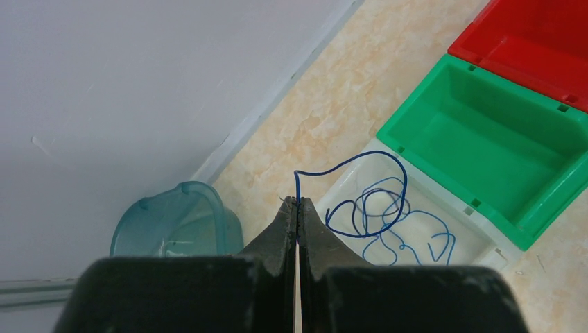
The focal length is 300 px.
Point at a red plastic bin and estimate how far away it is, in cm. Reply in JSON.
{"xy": [523, 39], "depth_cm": 36.6}
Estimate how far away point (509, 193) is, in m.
0.33
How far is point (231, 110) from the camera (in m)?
0.53
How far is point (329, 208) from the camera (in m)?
0.35
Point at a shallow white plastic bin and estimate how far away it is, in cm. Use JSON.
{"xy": [417, 243], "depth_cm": 35.8}
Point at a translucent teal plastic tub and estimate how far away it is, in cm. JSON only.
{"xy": [493, 138], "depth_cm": 35.2}
